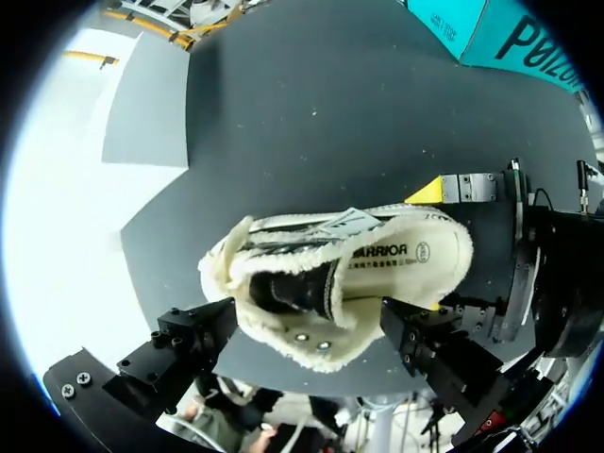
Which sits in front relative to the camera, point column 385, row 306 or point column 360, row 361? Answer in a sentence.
Looking at point column 385, row 306 and point column 360, row 361, what sits nearer the lens is point column 385, row 306.
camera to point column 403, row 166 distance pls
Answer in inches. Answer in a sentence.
The range from the camera to point column 403, row 166 is 6.4 inches.
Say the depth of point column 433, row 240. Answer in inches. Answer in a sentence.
The distance between the lens and point column 433, row 240 is 5.4 inches.
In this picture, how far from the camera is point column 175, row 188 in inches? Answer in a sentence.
Measured from the camera, point column 175, row 188 is 10.2 inches away.
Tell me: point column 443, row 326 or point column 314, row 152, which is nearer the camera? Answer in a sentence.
Looking at point column 443, row 326 and point column 314, row 152, what sits nearer the lens is point column 443, row 326.
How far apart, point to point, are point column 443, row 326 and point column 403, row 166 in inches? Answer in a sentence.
The distance from point column 443, row 326 to point column 403, row 166 is 5.8 inches.
